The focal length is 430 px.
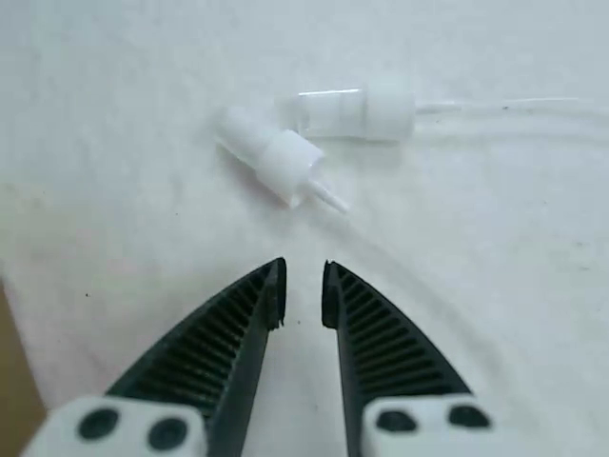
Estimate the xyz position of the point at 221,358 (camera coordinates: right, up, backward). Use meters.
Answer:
(-0.020, -0.029, -0.095)

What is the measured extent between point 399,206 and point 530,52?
84mm

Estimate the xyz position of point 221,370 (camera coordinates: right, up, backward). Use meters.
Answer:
(-0.020, -0.030, -0.092)

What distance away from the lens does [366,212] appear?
0.538 ft

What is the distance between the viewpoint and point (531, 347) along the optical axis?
0.149 metres

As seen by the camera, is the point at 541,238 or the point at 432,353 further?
the point at 541,238

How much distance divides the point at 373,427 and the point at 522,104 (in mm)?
145

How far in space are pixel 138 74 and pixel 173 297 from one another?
0.324 ft

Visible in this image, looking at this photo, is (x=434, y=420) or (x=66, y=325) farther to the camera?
(x=66, y=325)

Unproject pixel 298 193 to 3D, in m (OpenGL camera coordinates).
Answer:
(-0.005, 0.012, -0.149)

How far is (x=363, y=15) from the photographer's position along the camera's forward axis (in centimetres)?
18.4

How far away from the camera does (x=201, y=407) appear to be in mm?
81

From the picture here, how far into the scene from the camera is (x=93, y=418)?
0.245 feet

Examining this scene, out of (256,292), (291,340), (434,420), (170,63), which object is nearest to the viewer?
(434,420)

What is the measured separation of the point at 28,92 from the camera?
190mm

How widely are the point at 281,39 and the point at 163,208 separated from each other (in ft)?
0.287

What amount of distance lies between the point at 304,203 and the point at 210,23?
0.307 feet

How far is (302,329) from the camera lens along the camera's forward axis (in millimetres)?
156

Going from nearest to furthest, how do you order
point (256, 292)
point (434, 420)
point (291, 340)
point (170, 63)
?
point (434, 420) → point (256, 292) → point (291, 340) → point (170, 63)

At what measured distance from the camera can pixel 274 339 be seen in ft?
0.513

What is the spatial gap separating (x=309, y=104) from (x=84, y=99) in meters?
0.102

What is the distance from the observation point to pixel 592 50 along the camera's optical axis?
0.172 metres

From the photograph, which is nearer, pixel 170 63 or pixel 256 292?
pixel 256 292
